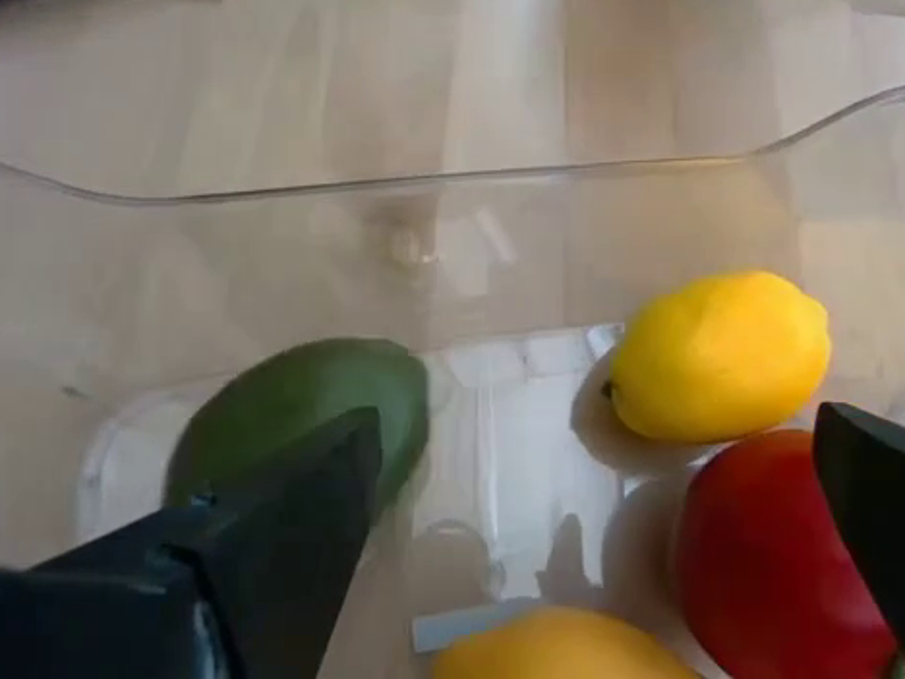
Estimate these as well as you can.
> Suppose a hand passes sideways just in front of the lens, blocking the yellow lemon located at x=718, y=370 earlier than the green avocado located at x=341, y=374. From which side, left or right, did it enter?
Right
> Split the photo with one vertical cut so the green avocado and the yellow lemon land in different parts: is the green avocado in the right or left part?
Left
